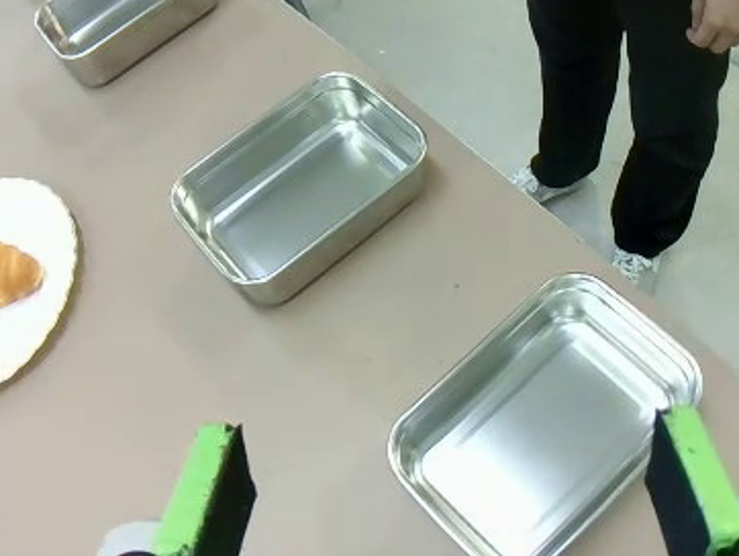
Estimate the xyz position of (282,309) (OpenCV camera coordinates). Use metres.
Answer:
(-0.066, 0.024, 0.555)

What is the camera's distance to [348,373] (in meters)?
0.523

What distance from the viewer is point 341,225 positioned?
20.60 inches

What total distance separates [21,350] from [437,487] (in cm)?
35.0

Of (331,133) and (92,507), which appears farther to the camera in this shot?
(331,133)

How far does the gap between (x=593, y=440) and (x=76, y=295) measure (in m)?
0.425

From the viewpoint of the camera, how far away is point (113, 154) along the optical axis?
66.0cm

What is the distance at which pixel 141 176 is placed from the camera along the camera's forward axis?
0.641m

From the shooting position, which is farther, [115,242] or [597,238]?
[597,238]

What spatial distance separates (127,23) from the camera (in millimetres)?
665

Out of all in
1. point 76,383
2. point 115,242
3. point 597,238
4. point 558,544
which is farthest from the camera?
point 597,238

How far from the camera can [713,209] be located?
1.481 metres

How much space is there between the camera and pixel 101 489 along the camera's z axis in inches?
20.02

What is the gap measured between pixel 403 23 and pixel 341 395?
1.607 metres

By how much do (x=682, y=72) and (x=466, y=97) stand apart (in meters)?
0.891

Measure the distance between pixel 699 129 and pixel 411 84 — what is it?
0.919 metres

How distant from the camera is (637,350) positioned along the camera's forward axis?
0.456 meters

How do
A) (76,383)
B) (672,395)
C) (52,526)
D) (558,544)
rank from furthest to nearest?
(76,383) → (52,526) → (672,395) → (558,544)

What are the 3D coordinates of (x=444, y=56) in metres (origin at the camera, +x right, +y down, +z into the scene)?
(0.190, -0.572, 1.842)

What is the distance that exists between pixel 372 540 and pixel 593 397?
0.176 meters

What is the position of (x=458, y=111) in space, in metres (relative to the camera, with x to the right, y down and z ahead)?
(0.215, -0.404, 1.753)

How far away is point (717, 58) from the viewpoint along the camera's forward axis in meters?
0.896

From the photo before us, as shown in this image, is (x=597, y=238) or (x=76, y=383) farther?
(x=597, y=238)
